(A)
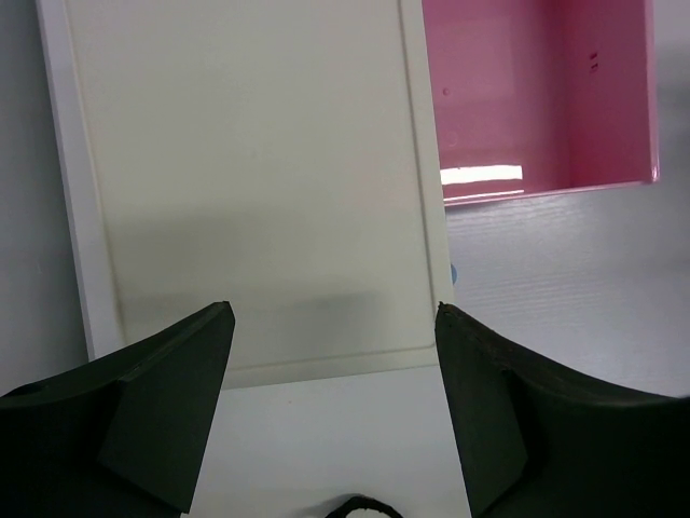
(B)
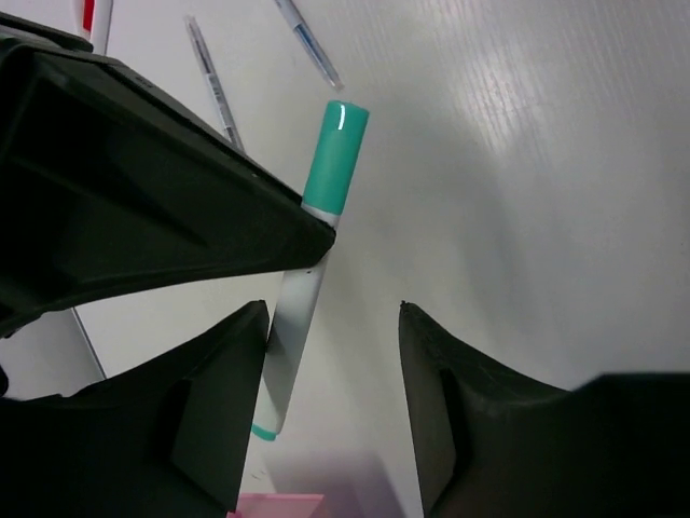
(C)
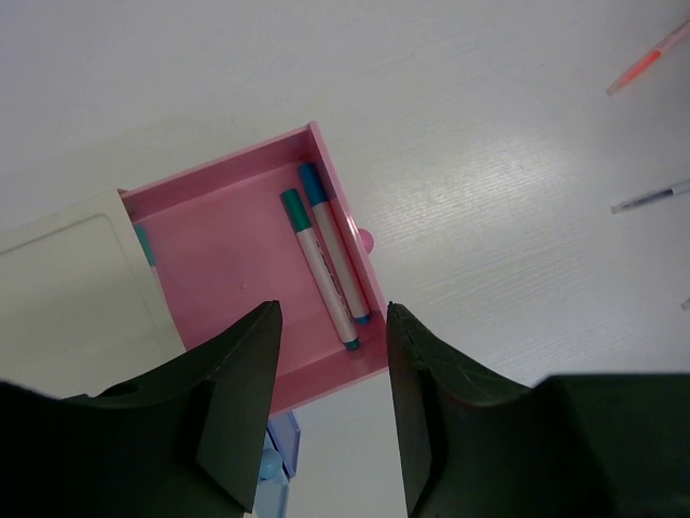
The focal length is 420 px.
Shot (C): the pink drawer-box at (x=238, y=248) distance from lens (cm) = 30.3
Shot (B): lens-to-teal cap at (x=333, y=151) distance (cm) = 12.2
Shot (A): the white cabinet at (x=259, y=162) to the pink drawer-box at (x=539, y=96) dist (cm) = 19.3
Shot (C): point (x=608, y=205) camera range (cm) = 40.1
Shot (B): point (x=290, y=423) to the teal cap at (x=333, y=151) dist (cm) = 37.8
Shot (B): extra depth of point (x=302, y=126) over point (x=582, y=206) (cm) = 7.8
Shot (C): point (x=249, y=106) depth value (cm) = 38.2
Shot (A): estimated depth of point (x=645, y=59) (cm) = 20.9
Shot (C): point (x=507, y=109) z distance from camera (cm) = 39.3
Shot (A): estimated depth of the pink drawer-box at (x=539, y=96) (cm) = 27.7
